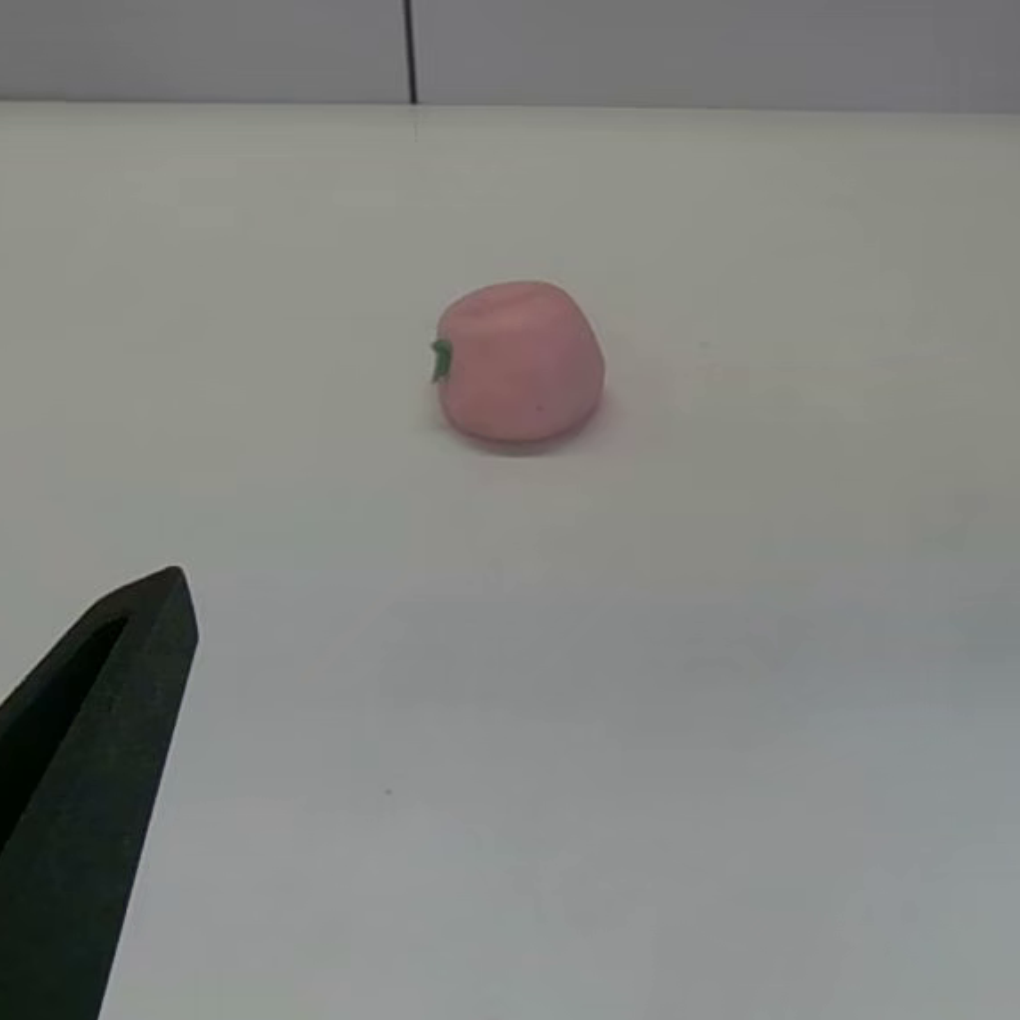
the peach span across = 2.4 inches.
the peach depth = 15.7 inches.
